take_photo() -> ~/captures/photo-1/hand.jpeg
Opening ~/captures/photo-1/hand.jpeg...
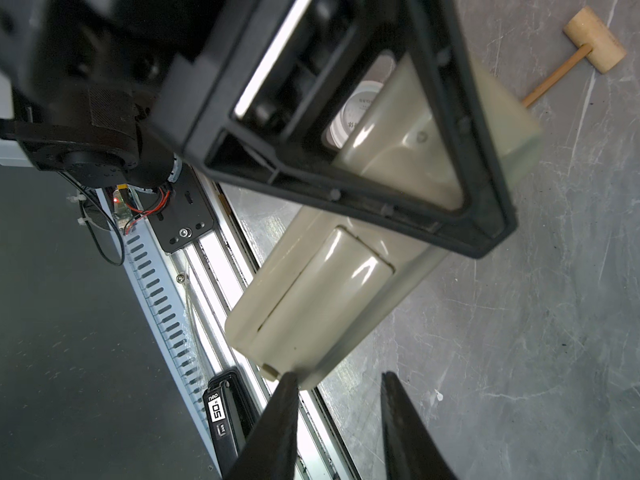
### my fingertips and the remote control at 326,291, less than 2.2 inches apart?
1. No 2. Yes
2

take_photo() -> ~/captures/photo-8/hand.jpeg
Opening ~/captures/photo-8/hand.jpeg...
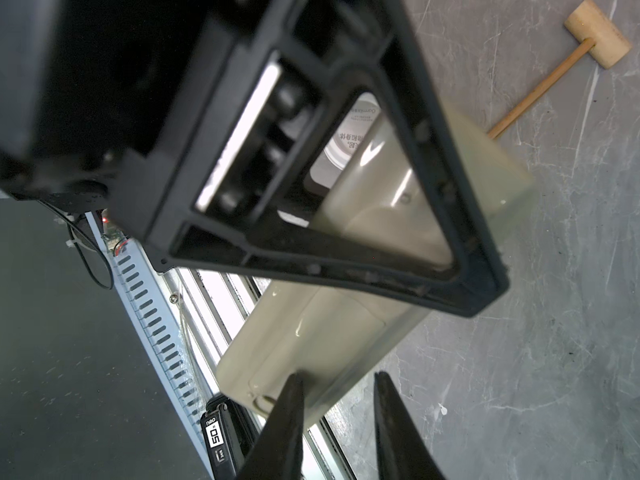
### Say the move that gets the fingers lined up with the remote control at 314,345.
left by 0.3 inches and up by 0.6 inches

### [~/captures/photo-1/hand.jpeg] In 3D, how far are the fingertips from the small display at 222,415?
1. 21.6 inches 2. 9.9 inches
2

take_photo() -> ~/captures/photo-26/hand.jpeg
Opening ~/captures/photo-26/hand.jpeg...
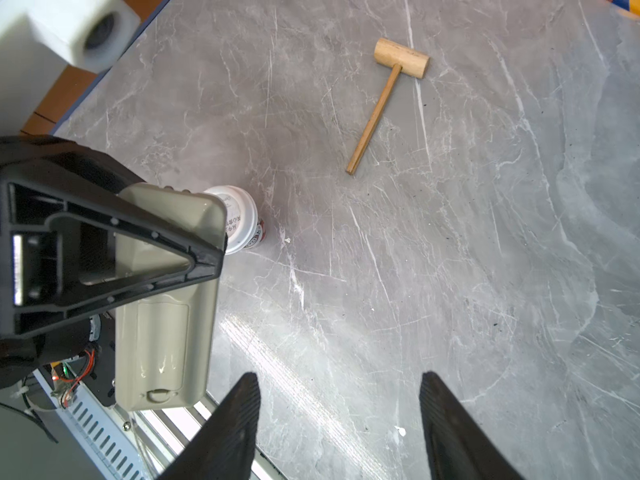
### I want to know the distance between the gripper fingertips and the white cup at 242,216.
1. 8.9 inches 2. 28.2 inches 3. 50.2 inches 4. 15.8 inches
1

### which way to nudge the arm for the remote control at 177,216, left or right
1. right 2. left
2

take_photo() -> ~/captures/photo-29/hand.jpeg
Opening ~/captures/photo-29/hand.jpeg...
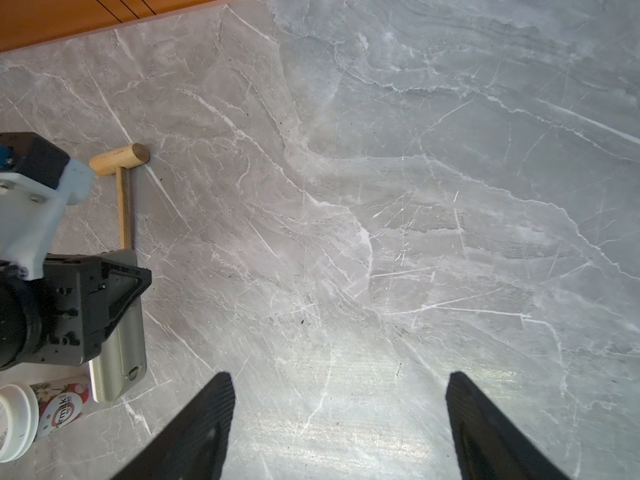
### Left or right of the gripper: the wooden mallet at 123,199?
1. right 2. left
2

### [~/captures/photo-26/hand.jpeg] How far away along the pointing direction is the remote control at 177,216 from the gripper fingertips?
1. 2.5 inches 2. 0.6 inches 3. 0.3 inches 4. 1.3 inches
1

